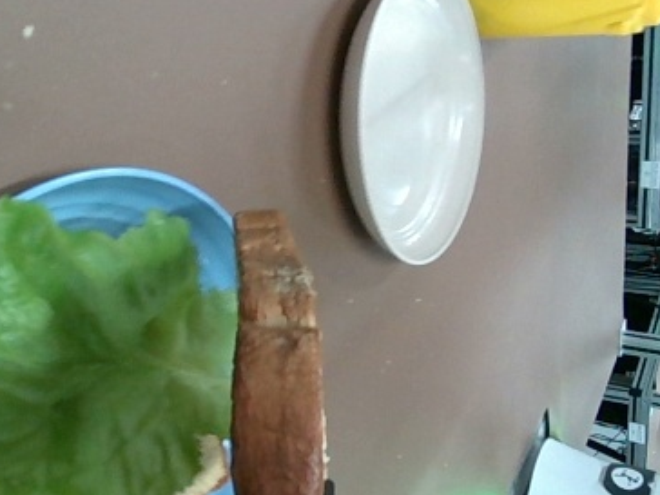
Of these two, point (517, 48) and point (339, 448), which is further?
point (517, 48)

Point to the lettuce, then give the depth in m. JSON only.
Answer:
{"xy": [60, 374], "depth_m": 0.234}

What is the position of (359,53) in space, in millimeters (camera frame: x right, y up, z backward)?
(18, 118, -427)

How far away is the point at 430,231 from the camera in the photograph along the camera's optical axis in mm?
554

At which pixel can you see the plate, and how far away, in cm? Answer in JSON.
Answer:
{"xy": [135, 196], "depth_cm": 28.3}

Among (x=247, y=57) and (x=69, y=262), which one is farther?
(x=247, y=57)

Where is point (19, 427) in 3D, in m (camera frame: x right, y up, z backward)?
(-0.101, -0.058, -0.226)

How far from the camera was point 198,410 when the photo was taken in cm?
27.3

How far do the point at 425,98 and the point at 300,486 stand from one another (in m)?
0.44

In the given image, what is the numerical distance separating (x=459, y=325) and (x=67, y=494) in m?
0.49

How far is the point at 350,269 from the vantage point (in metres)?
0.48

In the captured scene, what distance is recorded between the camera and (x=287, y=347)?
14.5 centimetres

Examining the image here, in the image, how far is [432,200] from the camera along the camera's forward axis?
1.883ft

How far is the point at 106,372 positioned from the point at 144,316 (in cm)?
2.4

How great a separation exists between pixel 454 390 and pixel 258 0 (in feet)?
1.46

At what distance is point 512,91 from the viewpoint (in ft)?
2.51

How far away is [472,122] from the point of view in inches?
23.57

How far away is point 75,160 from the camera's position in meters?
0.28

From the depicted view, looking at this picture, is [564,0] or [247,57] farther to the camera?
[564,0]
